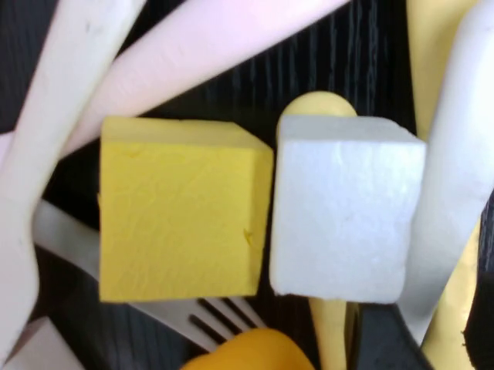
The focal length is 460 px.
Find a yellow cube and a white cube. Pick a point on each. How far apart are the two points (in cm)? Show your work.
Yellow cube: pixel (181, 212), depth ≈ 9.7 cm
White cube: pixel (343, 209), depth ≈ 9.4 cm
Gap in the image plane ≈ 3.3 cm
Depth gap = 9.7 − 9.4 = 0.3 cm
Straight-line distance = √(gap in the image plane² + depth gap²) = √(3.3² + 0.3²) = 3.3 cm
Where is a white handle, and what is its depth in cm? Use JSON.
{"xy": [455, 169], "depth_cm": 10.7}
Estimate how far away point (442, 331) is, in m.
0.128
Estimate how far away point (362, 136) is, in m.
0.095
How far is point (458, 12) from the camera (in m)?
0.107
